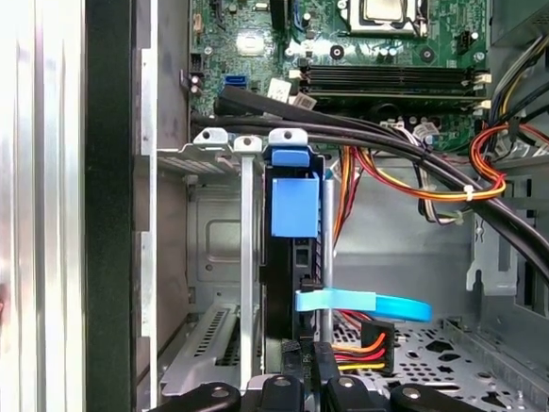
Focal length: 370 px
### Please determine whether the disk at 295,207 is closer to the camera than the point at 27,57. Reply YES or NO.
YES

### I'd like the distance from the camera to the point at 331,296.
The camera is 15.9 centimeters from the point at 331,296.

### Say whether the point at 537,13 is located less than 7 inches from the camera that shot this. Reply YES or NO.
NO

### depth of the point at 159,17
The camera is 23.9 centimeters from the point at 159,17.

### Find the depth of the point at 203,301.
I'd estimate 31.8 centimeters.

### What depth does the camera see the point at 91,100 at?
Maybe 14.9 centimeters.

